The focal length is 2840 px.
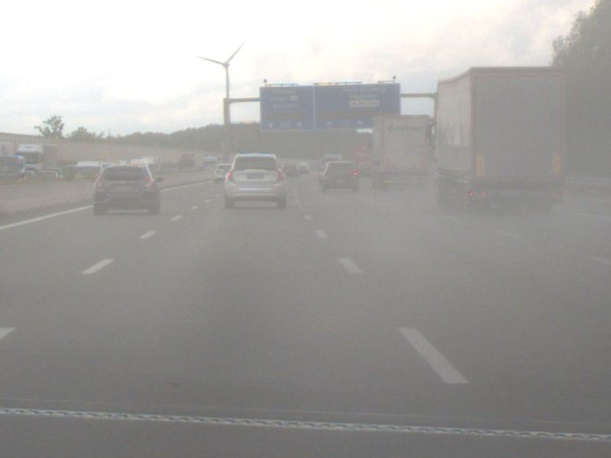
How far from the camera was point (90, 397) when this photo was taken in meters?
18.1

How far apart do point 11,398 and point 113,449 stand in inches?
135

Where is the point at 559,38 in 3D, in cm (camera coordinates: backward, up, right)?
(-7598, 506, 676)

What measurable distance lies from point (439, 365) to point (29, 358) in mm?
3161

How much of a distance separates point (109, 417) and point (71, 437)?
54.9 inches

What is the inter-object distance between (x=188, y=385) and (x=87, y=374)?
1051mm

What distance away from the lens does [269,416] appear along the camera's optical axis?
16839 millimetres

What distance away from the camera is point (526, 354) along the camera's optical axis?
22.1 meters

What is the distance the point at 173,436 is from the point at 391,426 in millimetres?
1425

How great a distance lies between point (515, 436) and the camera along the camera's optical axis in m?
15.8

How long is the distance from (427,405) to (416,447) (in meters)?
2.44

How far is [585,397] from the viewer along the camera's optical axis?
18.2 m

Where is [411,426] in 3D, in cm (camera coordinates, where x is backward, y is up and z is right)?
(-1627, -112, 61)

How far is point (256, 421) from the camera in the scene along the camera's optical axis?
16.7m

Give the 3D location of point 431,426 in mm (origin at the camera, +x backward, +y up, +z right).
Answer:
(-16266, -1124, 720)

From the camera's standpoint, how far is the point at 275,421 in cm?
1663

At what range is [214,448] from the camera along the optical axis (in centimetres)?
1487

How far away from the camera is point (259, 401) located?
17919mm
